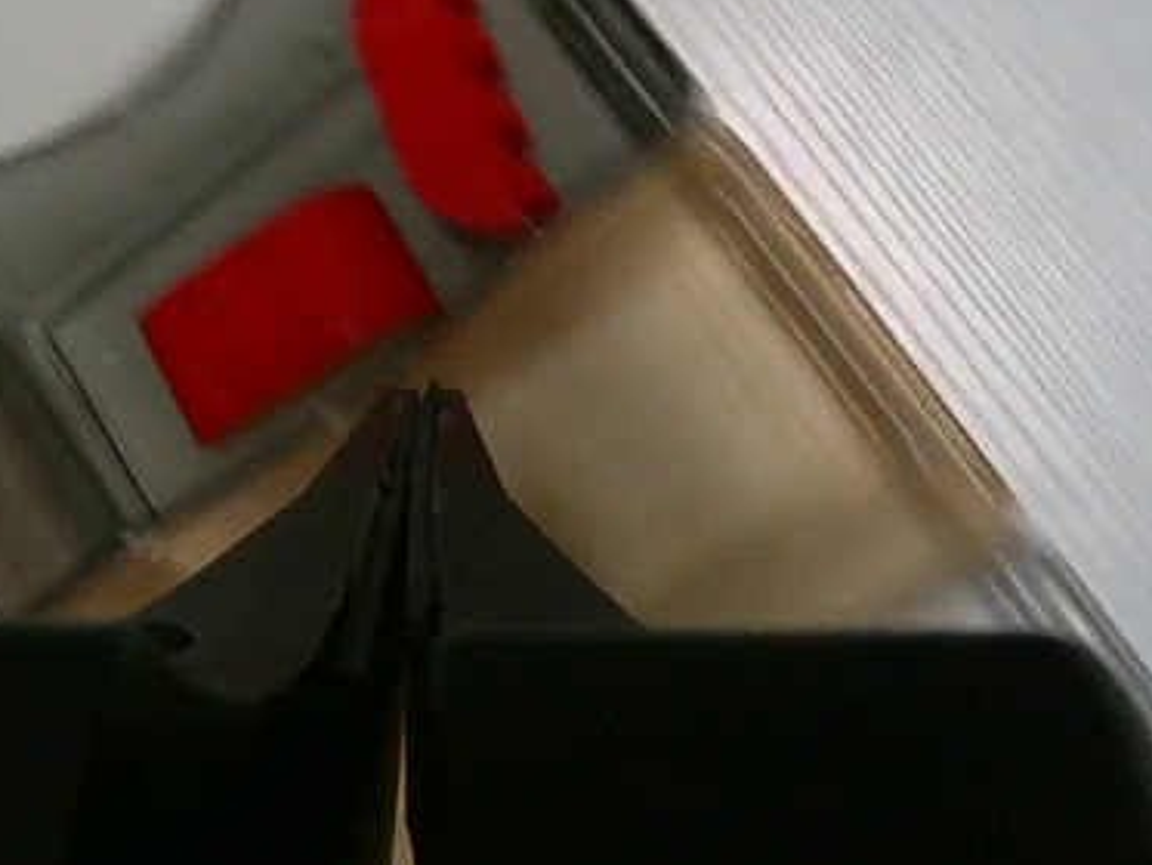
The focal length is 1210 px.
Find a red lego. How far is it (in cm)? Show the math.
Position in the image: (310, 288)
Edges: (165, 376), (398, 236)
Span in pixels = √((398 - 165)² + (376 - 236)²) = 272 px
Real span ≈ 5.7 cm
Distance = focal length × real span / span in pixels = 1210 × 5.7 / 272 = 25.4 cm
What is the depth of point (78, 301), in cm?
27.9
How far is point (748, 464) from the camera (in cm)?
25.3
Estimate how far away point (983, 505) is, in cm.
24.0
